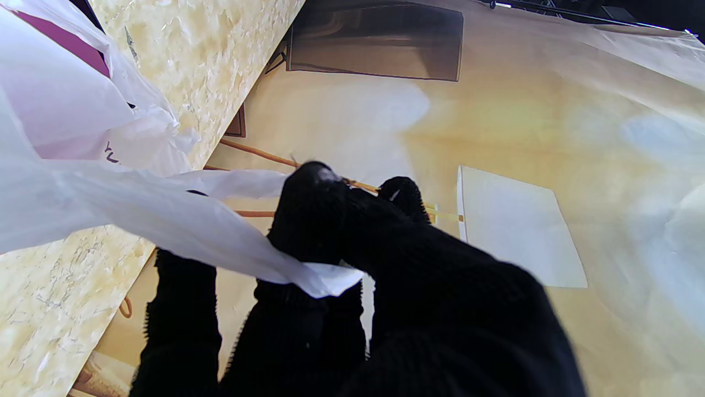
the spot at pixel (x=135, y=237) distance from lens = 382 millimeters
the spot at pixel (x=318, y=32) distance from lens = 768 millimeters
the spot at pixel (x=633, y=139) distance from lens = 559 millimeters
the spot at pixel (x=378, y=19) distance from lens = 785 millimeters
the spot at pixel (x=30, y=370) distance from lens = 277 millimeters
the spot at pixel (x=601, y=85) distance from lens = 633 millimeters
